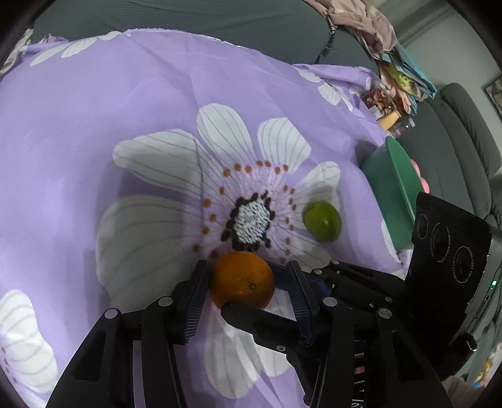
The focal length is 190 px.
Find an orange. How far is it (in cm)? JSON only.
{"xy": [241, 276], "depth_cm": 10.3}
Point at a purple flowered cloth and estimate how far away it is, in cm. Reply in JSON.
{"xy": [136, 139], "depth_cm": 12.3}
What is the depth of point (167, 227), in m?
0.109
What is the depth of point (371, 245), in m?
0.205
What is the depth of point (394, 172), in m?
0.195
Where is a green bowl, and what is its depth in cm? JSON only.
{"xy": [389, 172], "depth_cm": 20.7}
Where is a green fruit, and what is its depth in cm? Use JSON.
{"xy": [321, 217], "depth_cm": 16.8}
